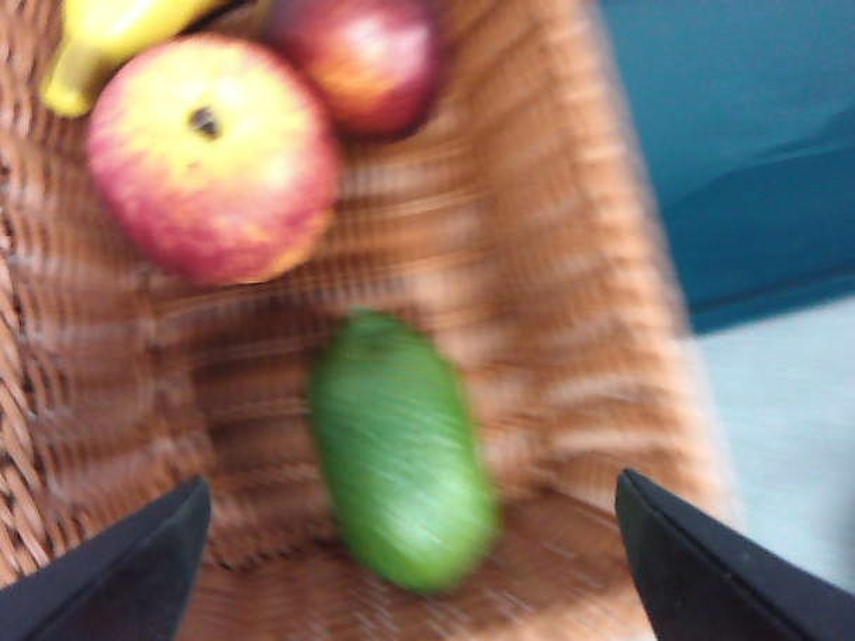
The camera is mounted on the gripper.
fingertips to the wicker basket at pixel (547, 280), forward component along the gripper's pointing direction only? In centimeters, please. About 11.7 centimeters, forward only.
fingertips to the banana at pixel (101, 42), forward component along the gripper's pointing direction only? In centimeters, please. About 11.6 centimeters, forward only.
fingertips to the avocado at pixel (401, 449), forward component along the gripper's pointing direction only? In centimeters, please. About 5.5 centimeters, forward only.
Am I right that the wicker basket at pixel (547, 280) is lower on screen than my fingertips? No.
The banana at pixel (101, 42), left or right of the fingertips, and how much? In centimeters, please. It's 9.9 centimeters left.
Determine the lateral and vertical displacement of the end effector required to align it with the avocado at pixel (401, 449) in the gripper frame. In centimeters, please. Move the gripper 0.5 centimeters left and 2.3 centimeters down.
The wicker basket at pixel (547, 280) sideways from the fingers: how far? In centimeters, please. Should be 4.6 centimeters right.
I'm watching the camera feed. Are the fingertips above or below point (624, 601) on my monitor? In the photo, the fingertips are above point (624, 601).
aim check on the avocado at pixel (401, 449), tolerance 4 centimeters yes
